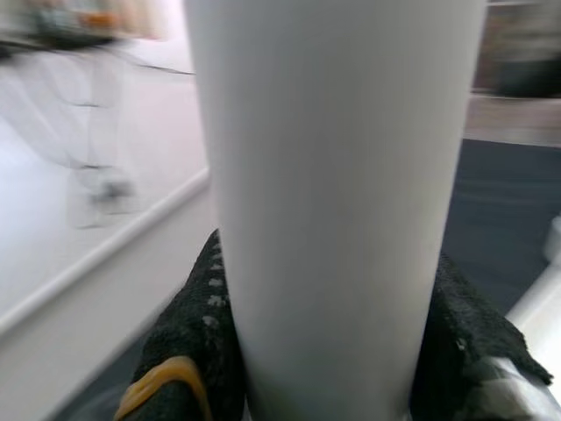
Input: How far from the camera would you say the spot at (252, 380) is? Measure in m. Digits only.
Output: 0.064
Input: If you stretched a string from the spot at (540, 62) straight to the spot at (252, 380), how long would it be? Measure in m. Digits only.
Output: 1.000
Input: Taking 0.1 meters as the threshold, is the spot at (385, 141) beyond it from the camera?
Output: No.
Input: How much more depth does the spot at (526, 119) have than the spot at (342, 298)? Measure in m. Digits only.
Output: 0.774
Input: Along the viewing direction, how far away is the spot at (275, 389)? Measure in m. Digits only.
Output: 0.061
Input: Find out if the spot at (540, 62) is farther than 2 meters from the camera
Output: No.
